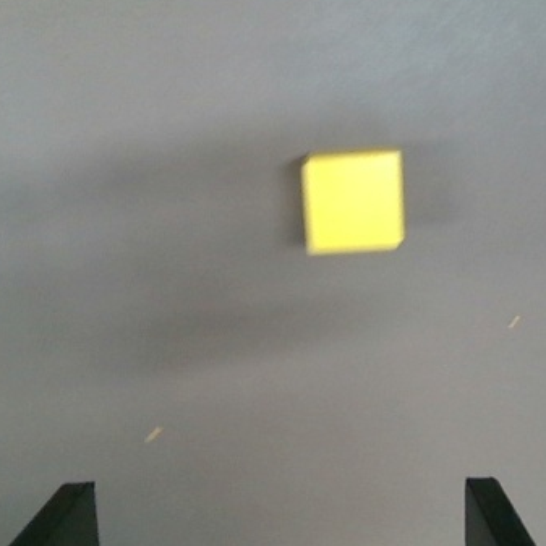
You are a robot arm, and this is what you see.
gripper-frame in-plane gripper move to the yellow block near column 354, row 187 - 2.9cm right and 8.0cm up
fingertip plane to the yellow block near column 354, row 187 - 17.8cm
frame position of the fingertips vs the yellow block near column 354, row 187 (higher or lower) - lower
